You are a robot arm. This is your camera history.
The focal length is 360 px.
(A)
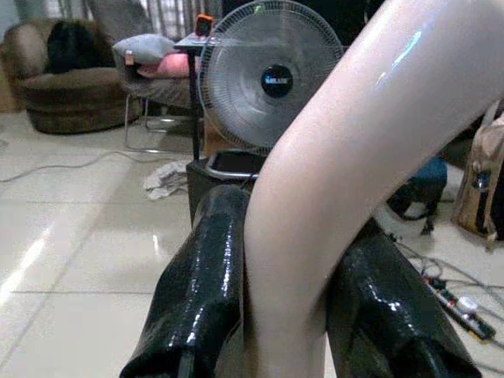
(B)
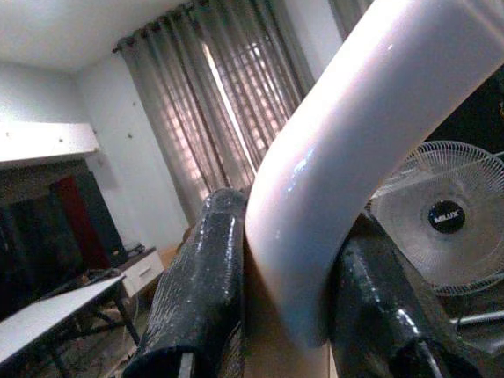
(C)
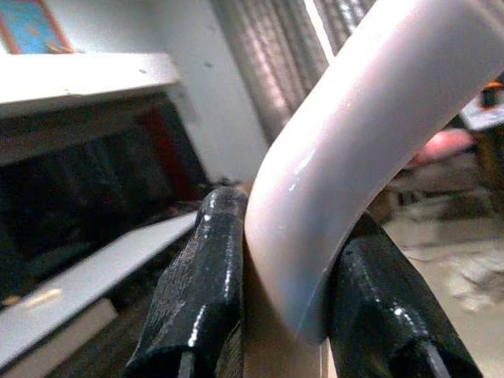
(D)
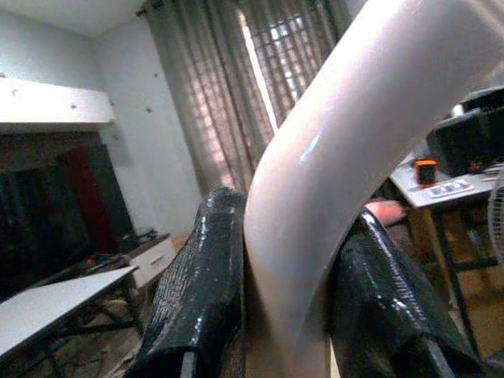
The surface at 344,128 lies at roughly 0.061 m from the camera.
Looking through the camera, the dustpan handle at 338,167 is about 0.061 m away.
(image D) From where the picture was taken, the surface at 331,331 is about 0.072 m away.
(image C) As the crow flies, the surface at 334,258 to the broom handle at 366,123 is 0.026 m.
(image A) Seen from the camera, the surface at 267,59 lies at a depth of 0.987 m.
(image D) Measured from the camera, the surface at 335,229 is 0.064 m away.
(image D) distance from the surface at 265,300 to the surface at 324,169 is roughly 0.028 m
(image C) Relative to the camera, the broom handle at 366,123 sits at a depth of 0.062 m.
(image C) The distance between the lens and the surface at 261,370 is 0.071 m.
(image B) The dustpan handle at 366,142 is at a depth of 0.062 m.
